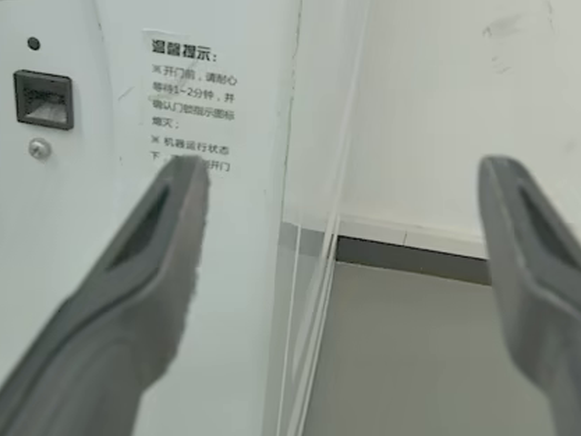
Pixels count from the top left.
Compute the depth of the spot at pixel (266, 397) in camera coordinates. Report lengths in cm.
31.7 centimeters.
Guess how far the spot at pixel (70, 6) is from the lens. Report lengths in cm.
24.9 centimeters.
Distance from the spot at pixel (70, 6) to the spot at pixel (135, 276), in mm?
192 millimeters.
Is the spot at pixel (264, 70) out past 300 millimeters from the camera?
No.
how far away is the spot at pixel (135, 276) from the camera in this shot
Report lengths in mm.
88 millimeters.
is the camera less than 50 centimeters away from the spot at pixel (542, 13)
No.
